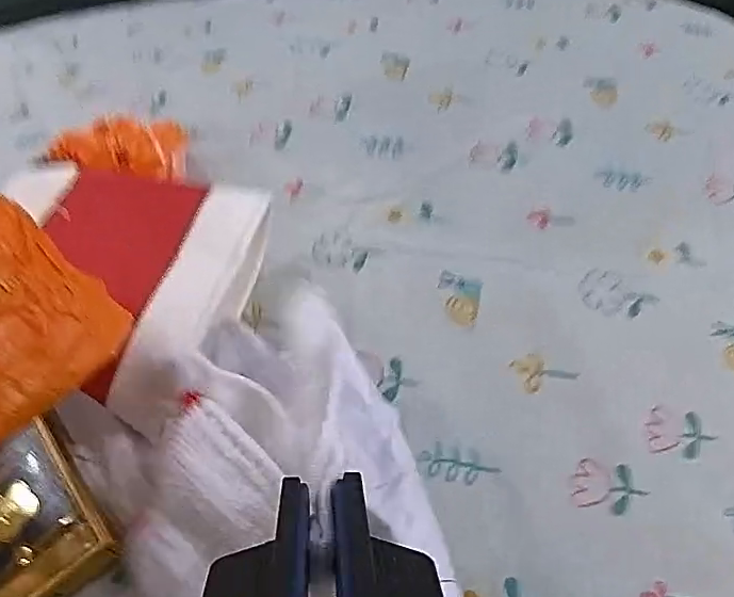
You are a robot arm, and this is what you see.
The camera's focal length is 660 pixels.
The camera is separated from the spot at [94, 194] by 207 mm.
From the lens, the spot at [387, 209] is about 249 mm away.
The estimated depth of the spot at [425, 401] from the camera is 203 mm.
The image puts the spot at [711, 583] at a depth of 158 mm.
Judging by eye, the spot at [246, 515] is 141 mm from the camera.
When the spot at [441, 192] and the spot at [477, 425] are compared by camera distance, the farther is the spot at [441, 192].
